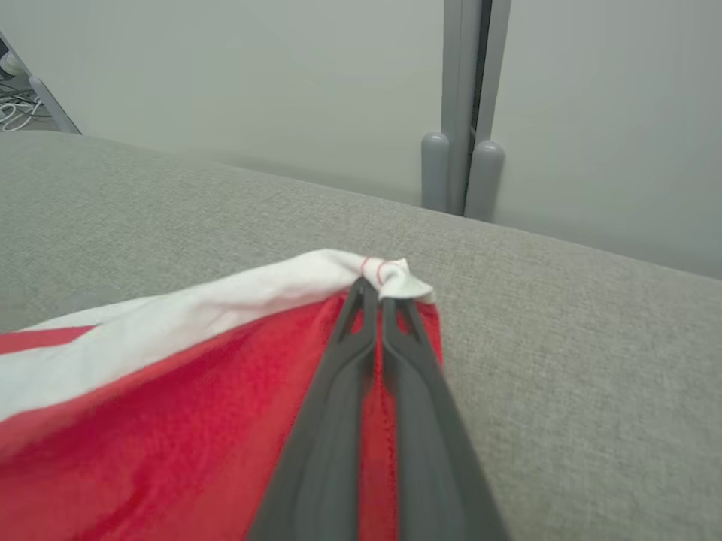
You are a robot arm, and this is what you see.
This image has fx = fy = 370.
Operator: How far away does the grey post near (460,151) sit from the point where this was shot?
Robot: 50.2 centimetres
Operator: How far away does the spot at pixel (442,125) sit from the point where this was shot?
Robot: 48.0 centimetres
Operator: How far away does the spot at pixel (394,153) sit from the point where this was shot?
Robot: 54.5 centimetres
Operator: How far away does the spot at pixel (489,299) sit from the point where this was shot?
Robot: 18.1 centimetres
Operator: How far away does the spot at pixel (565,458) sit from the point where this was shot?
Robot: 12.8 centimetres
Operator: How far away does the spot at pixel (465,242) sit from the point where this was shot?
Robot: 21.5 centimetres
